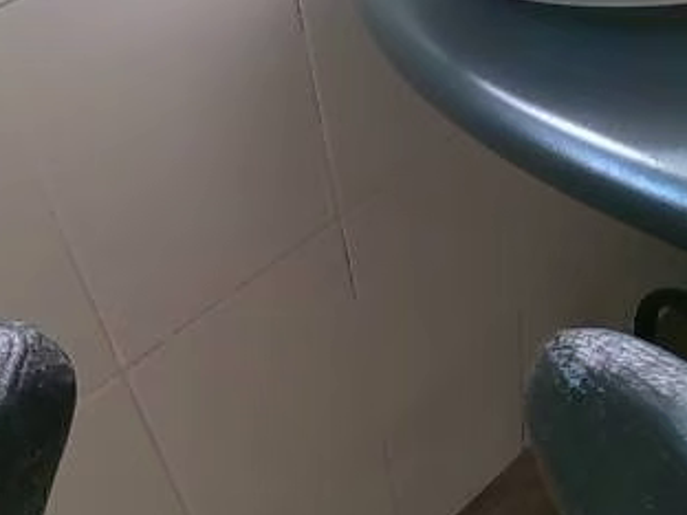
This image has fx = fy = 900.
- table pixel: column 677, row 122
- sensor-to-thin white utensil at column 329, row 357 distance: Not in this picture.
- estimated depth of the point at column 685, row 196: 25.3 centimeters.
